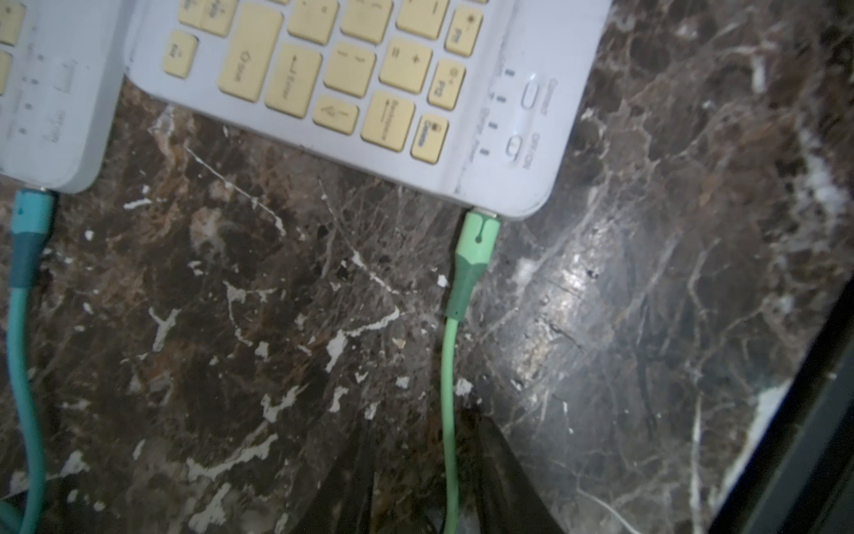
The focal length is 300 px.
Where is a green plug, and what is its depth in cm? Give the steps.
Position in the image: (481, 227)
Opposite edges: (452, 318), (485, 214)
Apparent size = √((485 - 452)² + (318 - 214)²) = 109 px
Actual size ≈ 3.2 cm
Distance from the camera = focal length × actual size / apparent size = 300 × 3.2 / 109 = 8.8 cm
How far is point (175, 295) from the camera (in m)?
0.10
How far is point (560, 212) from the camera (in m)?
0.10
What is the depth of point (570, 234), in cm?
9.7
